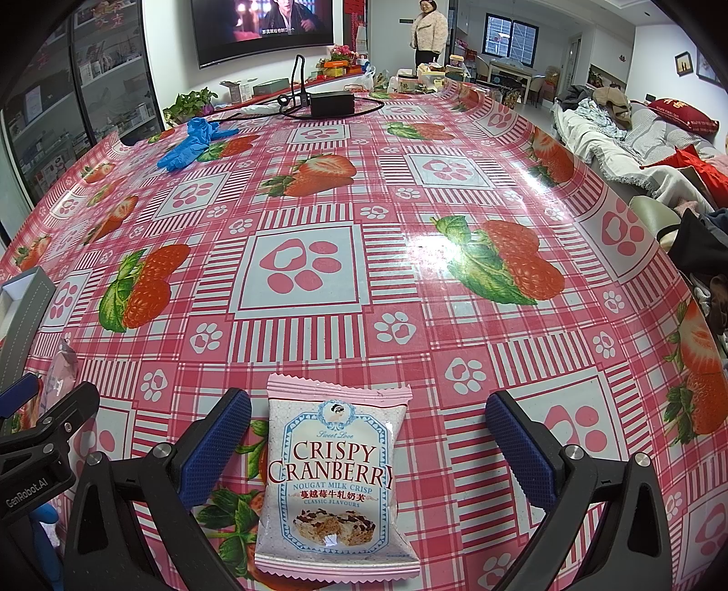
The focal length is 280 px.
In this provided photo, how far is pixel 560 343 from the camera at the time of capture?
123 millimetres

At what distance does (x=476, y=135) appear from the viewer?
0.285 m

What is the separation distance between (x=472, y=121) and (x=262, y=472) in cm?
44.3

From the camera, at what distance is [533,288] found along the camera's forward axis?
0.144 m

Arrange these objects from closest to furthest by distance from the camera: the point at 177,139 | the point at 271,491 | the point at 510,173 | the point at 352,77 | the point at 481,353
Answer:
the point at 271,491, the point at 481,353, the point at 510,173, the point at 177,139, the point at 352,77

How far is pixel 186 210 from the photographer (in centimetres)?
19.9

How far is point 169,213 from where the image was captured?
0.654 feet

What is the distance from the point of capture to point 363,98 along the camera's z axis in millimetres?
405

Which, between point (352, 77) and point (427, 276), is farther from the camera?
point (352, 77)

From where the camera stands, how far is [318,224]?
0.575 ft

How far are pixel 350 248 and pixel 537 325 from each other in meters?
0.114

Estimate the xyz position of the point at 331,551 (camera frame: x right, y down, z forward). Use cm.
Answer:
(-1.2, 7.8, 6.6)

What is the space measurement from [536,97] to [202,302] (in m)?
6.042

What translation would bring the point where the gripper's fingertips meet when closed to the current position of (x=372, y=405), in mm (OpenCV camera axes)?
(1, -2, -31)

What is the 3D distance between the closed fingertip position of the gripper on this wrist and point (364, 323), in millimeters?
31

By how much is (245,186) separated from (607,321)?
0.295 m

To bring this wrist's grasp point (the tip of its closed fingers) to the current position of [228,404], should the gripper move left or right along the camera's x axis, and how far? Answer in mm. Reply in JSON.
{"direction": "left", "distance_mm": 51}

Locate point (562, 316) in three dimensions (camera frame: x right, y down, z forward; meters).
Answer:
(0.112, 0.003, 0.133)

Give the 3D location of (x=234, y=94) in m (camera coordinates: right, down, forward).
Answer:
(-1.011, -1.652, 1.480)

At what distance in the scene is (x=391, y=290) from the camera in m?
0.144

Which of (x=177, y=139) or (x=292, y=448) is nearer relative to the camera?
(x=292, y=448)

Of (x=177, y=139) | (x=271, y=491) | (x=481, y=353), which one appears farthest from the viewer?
(x=177, y=139)

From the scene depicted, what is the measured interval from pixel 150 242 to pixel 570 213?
1.158ft

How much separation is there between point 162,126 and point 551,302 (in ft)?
6.319

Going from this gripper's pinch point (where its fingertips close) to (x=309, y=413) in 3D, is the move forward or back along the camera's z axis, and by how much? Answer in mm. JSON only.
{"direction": "back", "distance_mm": 37}

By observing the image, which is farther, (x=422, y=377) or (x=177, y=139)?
(x=177, y=139)

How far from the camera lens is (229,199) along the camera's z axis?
7.96 inches
